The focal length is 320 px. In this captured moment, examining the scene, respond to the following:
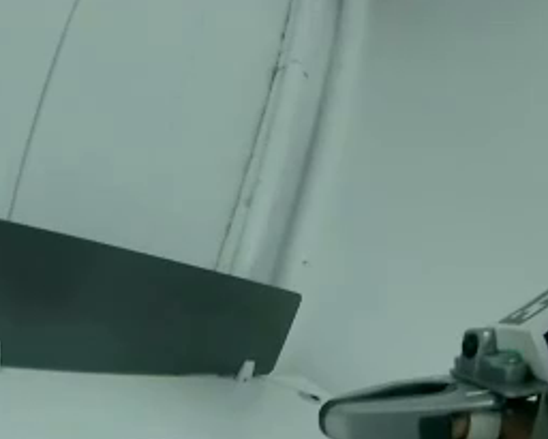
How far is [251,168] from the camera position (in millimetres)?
834

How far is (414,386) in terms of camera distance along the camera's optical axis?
225 mm

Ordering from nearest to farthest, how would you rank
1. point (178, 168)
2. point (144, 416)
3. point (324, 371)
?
1. point (144, 416)
2. point (178, 168)
3. point (324, 371)

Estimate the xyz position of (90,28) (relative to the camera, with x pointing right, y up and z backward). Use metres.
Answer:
(-0.313, 0.386, -0.526)

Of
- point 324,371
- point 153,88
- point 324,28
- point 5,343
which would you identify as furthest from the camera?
point 324,28

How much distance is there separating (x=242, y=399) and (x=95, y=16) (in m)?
0.86

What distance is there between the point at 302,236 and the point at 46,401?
0.74 m

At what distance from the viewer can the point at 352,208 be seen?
105.1cm

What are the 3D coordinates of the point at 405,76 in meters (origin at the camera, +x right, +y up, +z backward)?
(0.437, 0.458, -1.080)

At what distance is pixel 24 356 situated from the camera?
14.89 inches

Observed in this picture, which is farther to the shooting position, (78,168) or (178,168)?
(178,168)

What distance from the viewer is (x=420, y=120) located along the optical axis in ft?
3.35

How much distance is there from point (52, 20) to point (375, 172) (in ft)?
3.02

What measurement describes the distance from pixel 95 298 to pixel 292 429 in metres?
0.48

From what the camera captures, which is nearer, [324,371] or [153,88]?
[153,88]

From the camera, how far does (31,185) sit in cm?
46.5

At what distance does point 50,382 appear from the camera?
391 millimetres

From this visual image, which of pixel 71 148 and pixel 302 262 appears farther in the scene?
pixel 302 262

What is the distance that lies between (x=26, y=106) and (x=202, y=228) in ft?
1.52

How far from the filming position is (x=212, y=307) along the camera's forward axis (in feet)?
2.13

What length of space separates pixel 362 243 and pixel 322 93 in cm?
46.3

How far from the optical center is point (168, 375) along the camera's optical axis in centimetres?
60.6

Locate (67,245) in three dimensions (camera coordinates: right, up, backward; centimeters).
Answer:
(-30.6, -3.0, -41.8)
